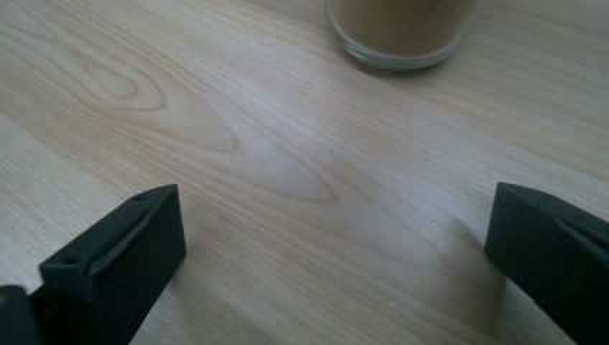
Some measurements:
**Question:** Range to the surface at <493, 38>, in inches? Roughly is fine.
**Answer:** Depth: 5 inches.

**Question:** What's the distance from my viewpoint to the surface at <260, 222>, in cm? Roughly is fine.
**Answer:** Somewhere near 9 centimetres.

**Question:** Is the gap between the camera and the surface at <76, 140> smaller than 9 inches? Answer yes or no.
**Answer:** Yes.

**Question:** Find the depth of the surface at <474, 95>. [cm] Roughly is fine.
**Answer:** I'd estimate 11 centimetres.

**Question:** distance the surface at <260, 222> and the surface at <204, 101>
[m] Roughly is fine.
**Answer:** They're about 0.05 metres apart.

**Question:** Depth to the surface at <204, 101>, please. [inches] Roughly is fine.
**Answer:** The camera is 4 inches from the surface at <204, 101>.

